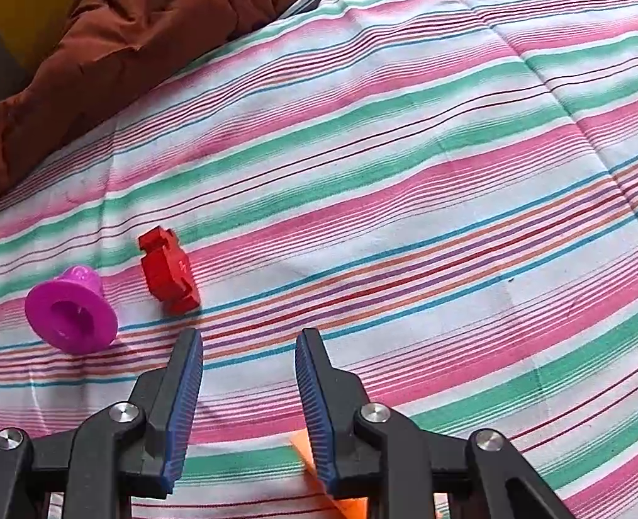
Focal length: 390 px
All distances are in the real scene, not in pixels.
What's the length of the vector from the spot at (524, 229) to the spot at (340, 465)? No need to be exact. Don't use digits.
sixteen centimetres
What's the distance to the spot at (493, 79) from the camera position? No need to be exact. Don't use digits.
twenty-two centimetres
Tell me how far into the scene the spot at (340, 465) sits, measured from the camera. No need to be exact. Don't use digits.
seven centimetres
how far away is the spot at (84, 389) from the camera in this shot
No need to be exact. Don't use digits.
nineteen centimetres
Report the depth value at the spot at (524, 229). No need to be exact. Don't use digits.
eighteen centimetres
Is the spot at (389, 322) in excess of 10 centimetres from the lens?
yes
How far from the camera would you say the spot at (506, 109) is? No need to be exact. Don't use digits.
twenty-one centimetres
